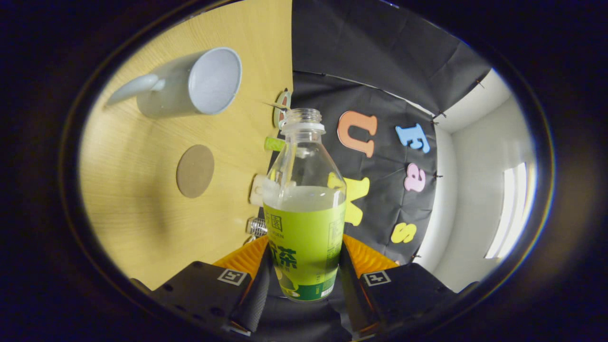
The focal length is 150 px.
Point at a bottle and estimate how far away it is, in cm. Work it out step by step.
Location: (305, 185)
Edges: (263, 205), (345, 205)
Apparent span = 345 - 263 = 82 px
Real span ~ 5.4 cm
Distance from the camera = focal length * real span / apparent span = 150 * 5.4 / 82 = 9.9 cm
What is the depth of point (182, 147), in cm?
20.8
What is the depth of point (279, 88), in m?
0.638
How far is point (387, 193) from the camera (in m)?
0.916
